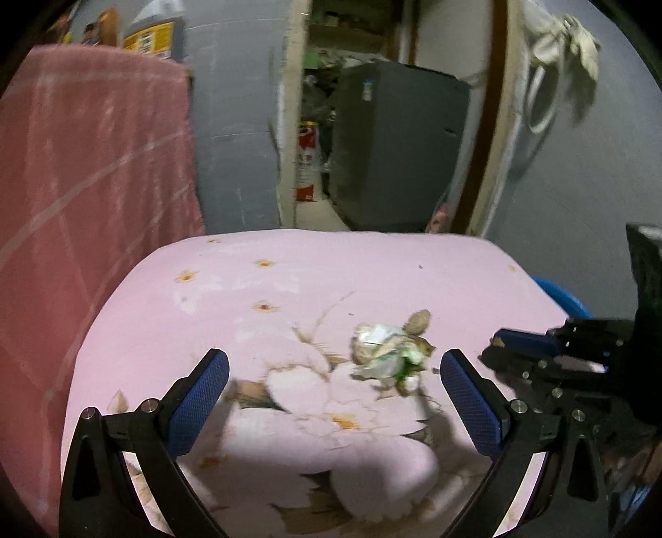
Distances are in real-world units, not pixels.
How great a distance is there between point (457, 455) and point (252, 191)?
64.4 cm

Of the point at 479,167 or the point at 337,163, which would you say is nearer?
the point at 479,167

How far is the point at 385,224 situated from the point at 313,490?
1208mm

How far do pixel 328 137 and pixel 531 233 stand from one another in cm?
122.7

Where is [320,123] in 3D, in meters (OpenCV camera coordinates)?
(-0.074, -0.961, 1.363)

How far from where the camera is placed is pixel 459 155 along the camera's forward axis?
3.382 feet

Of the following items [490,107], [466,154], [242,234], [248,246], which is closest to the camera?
[248,246]

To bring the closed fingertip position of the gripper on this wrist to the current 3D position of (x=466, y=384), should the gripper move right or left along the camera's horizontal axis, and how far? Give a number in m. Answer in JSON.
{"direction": "right", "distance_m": 0.050}

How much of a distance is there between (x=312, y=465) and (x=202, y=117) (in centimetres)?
63.3

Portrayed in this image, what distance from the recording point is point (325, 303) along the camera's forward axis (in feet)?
0.624

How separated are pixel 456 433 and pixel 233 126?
0.639m

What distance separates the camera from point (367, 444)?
0.104m

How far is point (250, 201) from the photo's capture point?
608 mm

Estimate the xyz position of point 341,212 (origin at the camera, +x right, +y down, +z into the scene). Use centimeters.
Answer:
(5.1, -36.5, 136.2)

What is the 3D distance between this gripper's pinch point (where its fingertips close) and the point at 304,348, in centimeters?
3.3

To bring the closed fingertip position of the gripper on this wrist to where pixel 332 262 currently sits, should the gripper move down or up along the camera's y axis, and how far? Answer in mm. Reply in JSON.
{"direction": "up", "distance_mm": 49}

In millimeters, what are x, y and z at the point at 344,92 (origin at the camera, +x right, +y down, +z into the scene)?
(62, -944, 1035)

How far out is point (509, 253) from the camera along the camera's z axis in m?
0.828

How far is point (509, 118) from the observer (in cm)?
57.1

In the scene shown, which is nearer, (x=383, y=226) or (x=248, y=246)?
(x=248, y=246)

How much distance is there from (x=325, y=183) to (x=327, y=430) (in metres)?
1.577

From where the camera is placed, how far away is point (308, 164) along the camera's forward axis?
56.06 inches

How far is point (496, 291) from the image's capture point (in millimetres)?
211

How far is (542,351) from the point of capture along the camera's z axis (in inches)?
5.09

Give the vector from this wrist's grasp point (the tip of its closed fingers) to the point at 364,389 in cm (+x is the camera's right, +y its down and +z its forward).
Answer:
(1.8, 2.8, 0.4)

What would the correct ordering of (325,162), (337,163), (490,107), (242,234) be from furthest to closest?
(325,162) → (337,163) → (490,107) → (242,234)

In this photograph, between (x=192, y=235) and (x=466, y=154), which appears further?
(x=466, y=154)
